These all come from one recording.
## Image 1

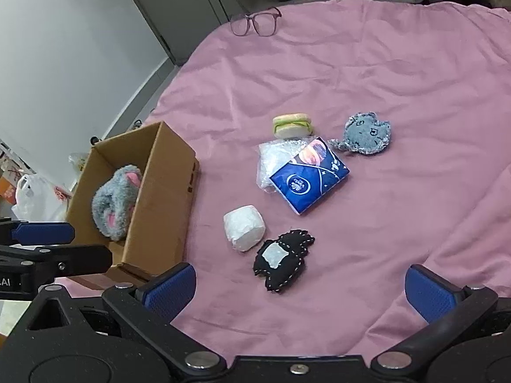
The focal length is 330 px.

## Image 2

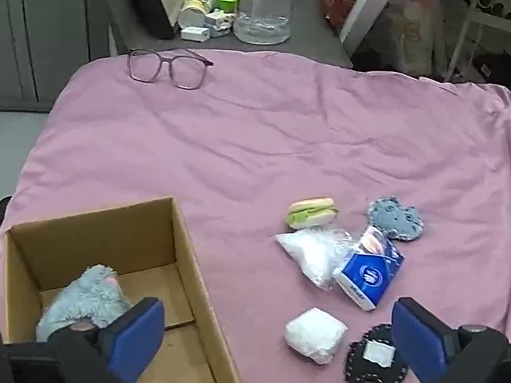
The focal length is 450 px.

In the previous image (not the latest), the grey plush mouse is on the right.
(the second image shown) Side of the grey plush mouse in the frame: left.
